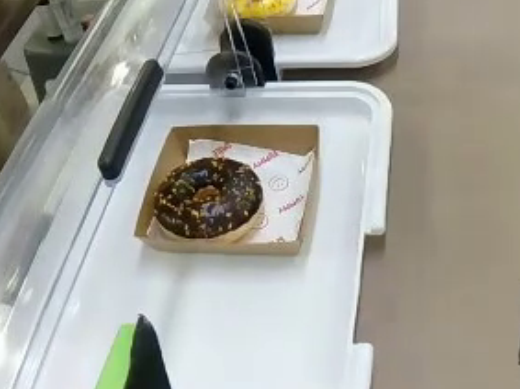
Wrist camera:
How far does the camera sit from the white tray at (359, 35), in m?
0.723 m

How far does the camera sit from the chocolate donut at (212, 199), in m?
0.554 m

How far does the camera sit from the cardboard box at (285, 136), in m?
0.604 m

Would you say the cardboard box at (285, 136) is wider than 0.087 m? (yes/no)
yes

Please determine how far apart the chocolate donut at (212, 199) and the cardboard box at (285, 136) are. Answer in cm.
9.5 cm

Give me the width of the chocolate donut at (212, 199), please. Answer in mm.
91 mm

